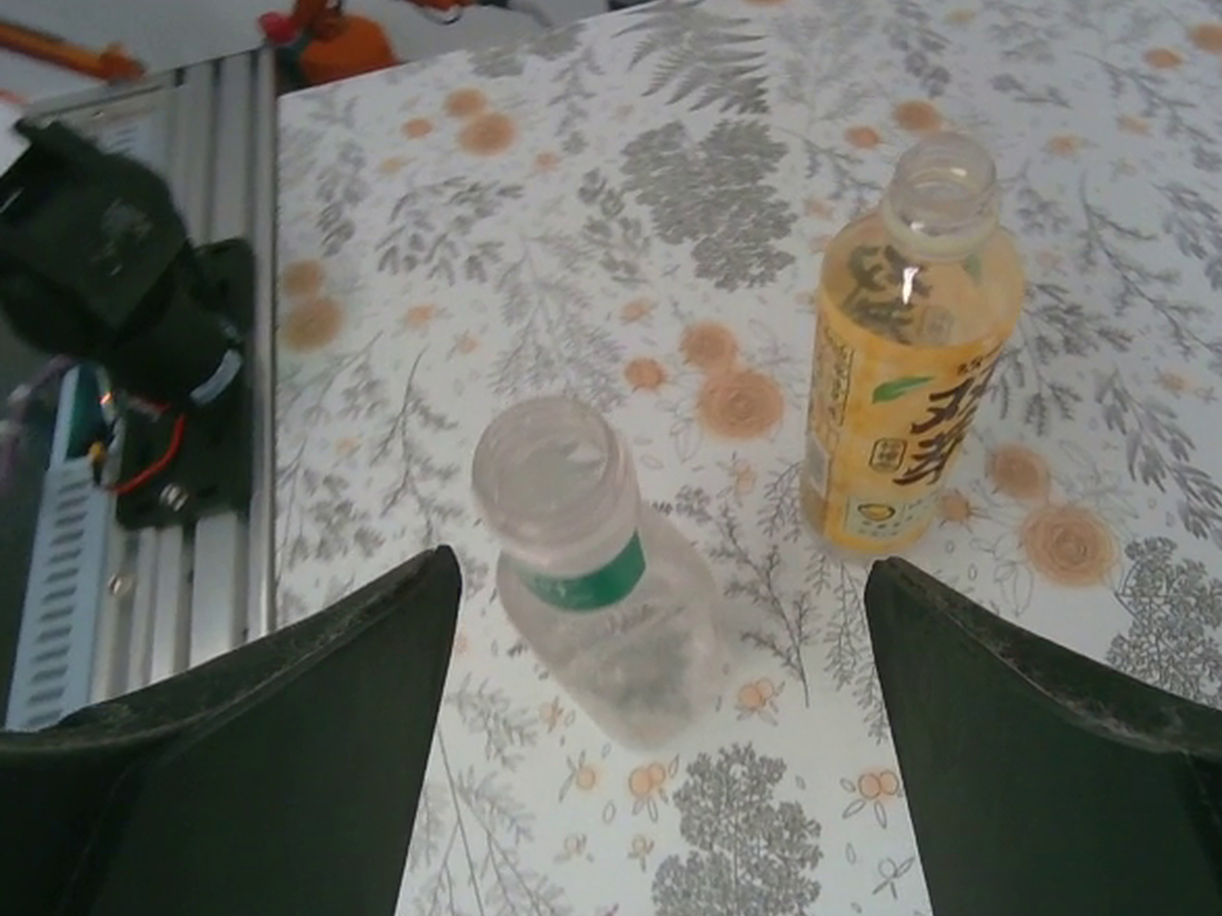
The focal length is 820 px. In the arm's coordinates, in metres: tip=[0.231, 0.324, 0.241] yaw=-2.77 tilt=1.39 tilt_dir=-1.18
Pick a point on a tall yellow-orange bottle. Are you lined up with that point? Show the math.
Tall yellow-orange bottle: at (908, 367)
Spot straight below the gripper: (716, 782)
Error right in the picture: about 0.066 m
Error up in the picture: about 0.092 m
Picture right, in the arm's axes = (cos(yaw), sin(yaw)) = (cos(-2.77), sin(-2.77)) = (-0.932, -0.363)
Picture up, in the arm's axes = (-sin(yaw), cos(yaw)) = (0.363, -0.932)
Move = error right * picture right + error up * picture up = 0.066 * (-0.932, -0.363) + 0.092 * (0.363, -0.932) = (-0.028, -0.110) m
Target = tip + move = (0.231, 0.324) + (-0.028, -0.110) = (0.203, 0.214) m
Length of the move = sqrt((-0.028)^2 + (-0.110)^2) = 0.114 m
Lined up (within 0.02 m)? 0.114 >= 0.02, so no
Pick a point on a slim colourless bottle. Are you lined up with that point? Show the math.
Slim colourless bottle: at (583, 565)
Spot straight below the gripper: (716, 782)
Error right in the picture: about -0.026 m
Error up in the picture: about 0.025 m
Picture right, in the arm's axes = (cos(yaw), sin(yaw)) = (cos(-2.77), sin(-2.77)) = (-0.932, -0.363)
Picture up, in the arm's axes = (-sin(yaw), cos(yaw)) = (0.363, -0.932)
Move = error right * picture right + error up * picture up = -0.026 * (-0.932, -0.363) + 0.025 * (0.363, -0.932) = (0.033, -0.014) m
Target = tip + move = (0.231, 0.324) + (0.033, -0.014) = (0.264, 0.310) m
Length of the move = sqrt(0.033^2 + (-0.014)^2) = 0.036 m
Lined up (within 0.02 m)? 0.036 >= 0.02, so no
